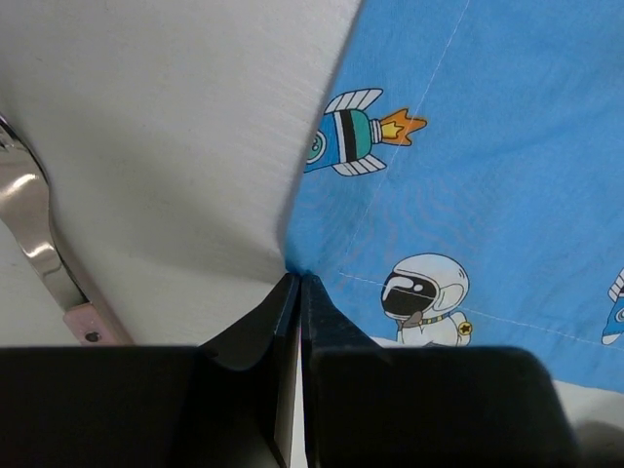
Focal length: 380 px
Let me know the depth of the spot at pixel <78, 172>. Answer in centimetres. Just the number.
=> 12.2
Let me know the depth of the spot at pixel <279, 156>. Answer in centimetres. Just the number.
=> 12.5
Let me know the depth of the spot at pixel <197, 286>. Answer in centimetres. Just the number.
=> 14.7
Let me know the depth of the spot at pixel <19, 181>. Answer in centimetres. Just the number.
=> 12.1
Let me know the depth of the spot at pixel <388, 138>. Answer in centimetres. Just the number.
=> 12.6
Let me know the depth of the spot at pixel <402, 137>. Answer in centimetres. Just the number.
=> 12.7
